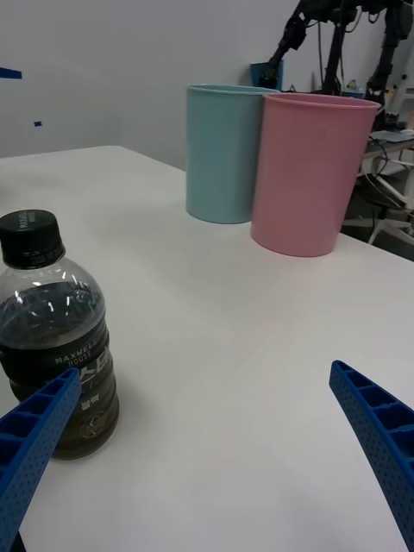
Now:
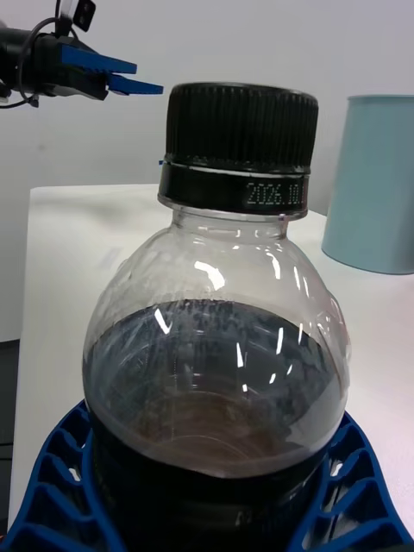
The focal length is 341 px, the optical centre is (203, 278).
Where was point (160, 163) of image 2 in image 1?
[37, 125]
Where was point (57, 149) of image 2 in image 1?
out of view
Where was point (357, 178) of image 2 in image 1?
[199, 153]
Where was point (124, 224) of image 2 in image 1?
[11, 206]
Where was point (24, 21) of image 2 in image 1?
out of view
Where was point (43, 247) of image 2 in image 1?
out of view
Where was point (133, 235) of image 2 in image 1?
hidden
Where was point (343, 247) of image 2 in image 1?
[198, 206]
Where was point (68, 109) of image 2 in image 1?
out of view
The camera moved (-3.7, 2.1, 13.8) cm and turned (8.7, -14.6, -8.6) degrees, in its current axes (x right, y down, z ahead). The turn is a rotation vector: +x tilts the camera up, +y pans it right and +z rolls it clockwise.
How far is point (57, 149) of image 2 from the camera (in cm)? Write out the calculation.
Same point in image 1: out of view, so can't triangulate
Depth by eye: about 131.7 cm
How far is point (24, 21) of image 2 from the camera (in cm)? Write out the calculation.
Same point in image 1: out of view, so can't triangulate
Depth by eye: about 107.5 cm
